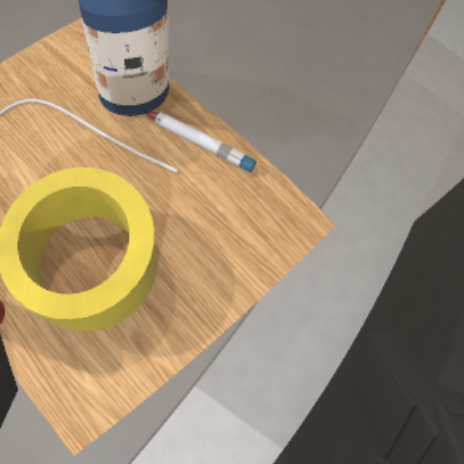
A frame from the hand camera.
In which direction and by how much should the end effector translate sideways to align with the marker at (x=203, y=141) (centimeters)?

1.5 centimeters to the right

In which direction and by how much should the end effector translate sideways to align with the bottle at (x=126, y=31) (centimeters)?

4.3 centimeters to the left

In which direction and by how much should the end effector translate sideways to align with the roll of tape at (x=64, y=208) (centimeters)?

9.0 centimeters to the left

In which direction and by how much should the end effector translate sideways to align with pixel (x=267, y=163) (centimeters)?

7.0 centimeters to the right

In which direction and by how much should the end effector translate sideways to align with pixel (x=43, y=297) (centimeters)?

8.8 centimeters to the left

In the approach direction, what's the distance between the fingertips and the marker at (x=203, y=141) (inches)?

9.9 inches

